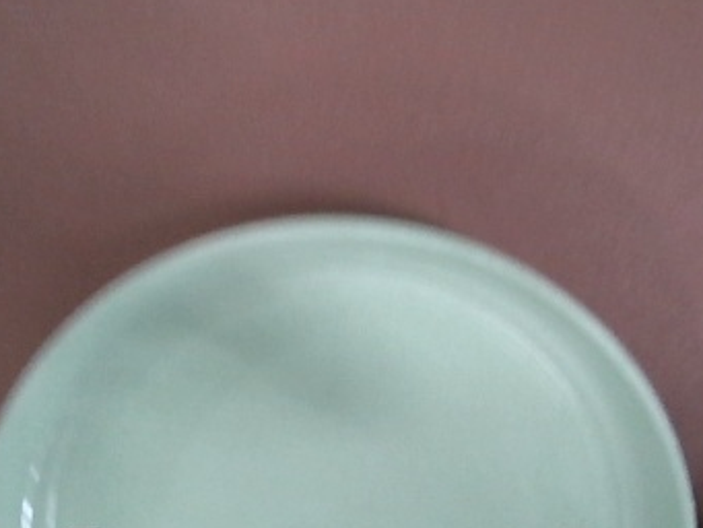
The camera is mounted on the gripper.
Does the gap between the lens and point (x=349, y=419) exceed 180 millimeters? Yes.
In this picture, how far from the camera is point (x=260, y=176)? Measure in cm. Around 22.5 centimeters.
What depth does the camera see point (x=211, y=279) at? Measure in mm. Around 209 millimeters.
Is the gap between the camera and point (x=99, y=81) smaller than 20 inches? Yes.
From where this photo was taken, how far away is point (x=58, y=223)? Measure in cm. Around 22.8 centimeters.
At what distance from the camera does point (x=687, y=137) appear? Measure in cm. Around 22.2 centimeters.
